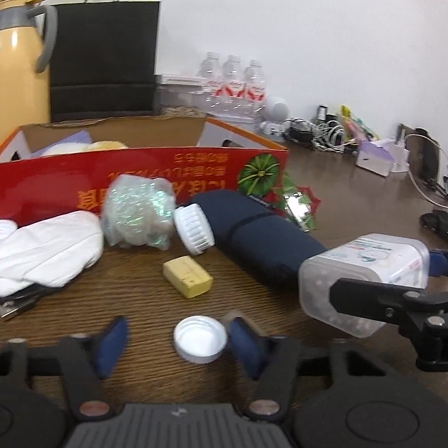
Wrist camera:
Against the white cloth near (x=46, y=252), is the yellow block near (x=182, y=272) positioned right or left in this shot?
Options: left | right

right

Which 3D move takes the white cloth near (x=46, y=252) to the cardboard box near (x=182, y=151), stated as camera left/right, up/down and forward/back distances?
Options: 99 millimetres right, then 96 millimetres up, then 68 millimetres forward | 99 millimetres left, then 96 millimetres up, then 68 millimetres forward | 99 millimetres right, then 96 millimetres down, then 68 millimetres forward | 99 millimetres left, then 96 millimetres down, then 68 millimetres forward

99 millimetres right, then 96 millimetres up, then 68 millimetres forward

If the cardboard box near (x=182, y=151) were slid to the yellow block near (x=182, y=272), which way would it move in the image, down or up?
Options: down | up

down

